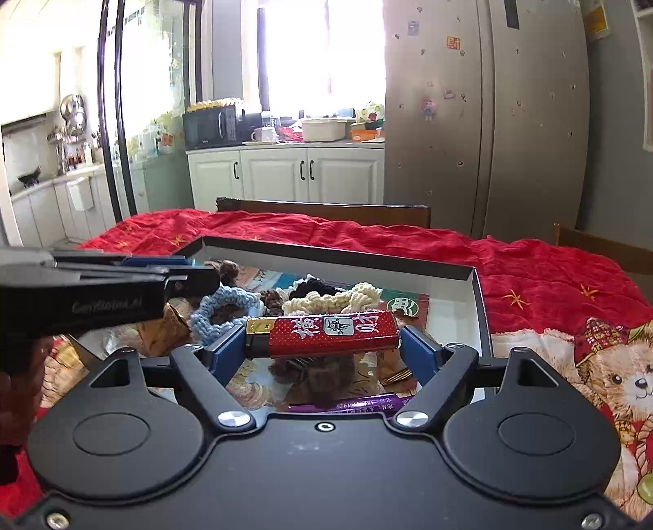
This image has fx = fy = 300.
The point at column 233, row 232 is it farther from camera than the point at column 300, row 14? No.
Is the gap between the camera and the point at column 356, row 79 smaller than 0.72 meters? No.
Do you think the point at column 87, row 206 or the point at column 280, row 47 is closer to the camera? The point at column 280, row 47.
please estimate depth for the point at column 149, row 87 About 1.62 meters.
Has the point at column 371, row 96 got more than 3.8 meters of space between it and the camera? No.
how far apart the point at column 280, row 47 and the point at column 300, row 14 About 0.30 meters.
